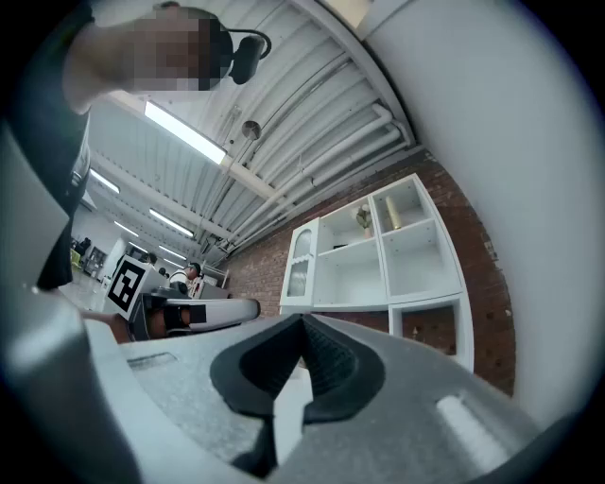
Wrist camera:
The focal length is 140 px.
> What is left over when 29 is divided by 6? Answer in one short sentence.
The remainder is 5.
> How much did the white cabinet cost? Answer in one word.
Unknown
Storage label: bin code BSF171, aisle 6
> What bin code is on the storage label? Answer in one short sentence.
The bin code is BSF171.
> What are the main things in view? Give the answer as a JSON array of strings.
["white shelving unit", "gripper", "person with a headset", "ceiling lights", "ceiling pipes", "black and white square marker", "brick wall"]
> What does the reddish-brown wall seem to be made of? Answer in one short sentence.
It seems to be made of brick.
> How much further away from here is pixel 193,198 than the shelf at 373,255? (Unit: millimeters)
1766 mm
